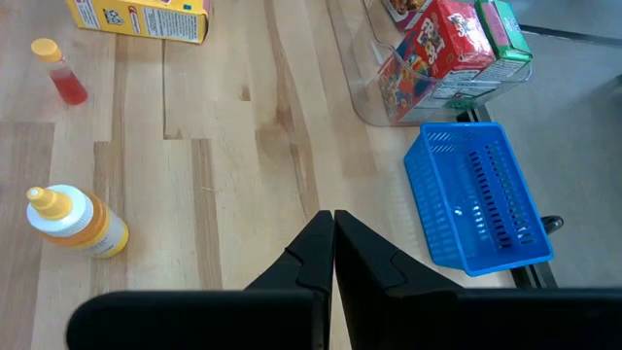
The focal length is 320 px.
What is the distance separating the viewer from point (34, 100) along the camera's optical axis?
27.9cm

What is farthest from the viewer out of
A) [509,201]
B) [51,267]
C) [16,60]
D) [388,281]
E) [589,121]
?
[589,121]

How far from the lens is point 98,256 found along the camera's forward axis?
0.23 metres

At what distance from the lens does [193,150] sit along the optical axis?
305 mm

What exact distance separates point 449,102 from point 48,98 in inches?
16.04

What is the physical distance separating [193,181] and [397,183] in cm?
21.7

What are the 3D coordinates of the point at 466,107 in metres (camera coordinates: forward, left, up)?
(0.395, -0.197, 0.085)

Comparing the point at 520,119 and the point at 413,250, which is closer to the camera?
the point at 413,250

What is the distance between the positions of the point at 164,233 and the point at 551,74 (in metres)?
2.18

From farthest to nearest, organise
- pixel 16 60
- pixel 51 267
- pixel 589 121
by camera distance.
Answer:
1. pixel 589 121
2. pixel 16 60
3. pixel 51 267

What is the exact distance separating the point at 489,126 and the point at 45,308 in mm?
438

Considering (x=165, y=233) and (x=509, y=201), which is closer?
(x=165, y=233)

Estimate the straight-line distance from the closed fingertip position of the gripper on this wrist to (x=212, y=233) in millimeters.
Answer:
201

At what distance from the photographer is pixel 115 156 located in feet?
0.93

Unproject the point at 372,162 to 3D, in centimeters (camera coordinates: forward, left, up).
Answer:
(35.9, -7.2, 1.4)

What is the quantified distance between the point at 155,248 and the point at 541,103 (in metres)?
1.96

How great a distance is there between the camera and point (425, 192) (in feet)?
1.10

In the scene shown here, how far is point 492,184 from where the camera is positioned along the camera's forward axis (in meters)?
0.36

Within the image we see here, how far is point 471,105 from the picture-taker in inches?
15.35

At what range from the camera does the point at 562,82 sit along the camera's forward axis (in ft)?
5.76

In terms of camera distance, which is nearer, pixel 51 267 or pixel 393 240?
pixel 51 267

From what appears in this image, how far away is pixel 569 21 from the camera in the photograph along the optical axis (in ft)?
6.65

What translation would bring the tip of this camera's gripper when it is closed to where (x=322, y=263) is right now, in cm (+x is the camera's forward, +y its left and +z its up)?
(-4.1, 0.8, -0.1)

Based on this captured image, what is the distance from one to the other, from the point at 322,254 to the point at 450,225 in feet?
0.86

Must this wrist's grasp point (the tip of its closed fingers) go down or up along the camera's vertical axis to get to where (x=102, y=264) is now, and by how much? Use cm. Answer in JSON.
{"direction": "down", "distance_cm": 5.3}

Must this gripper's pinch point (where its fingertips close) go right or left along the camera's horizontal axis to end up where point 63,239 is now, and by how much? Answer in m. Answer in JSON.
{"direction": "left", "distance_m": 0.153}

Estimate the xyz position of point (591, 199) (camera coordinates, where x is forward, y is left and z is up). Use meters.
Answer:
(1.463, -1.317, -0.116)
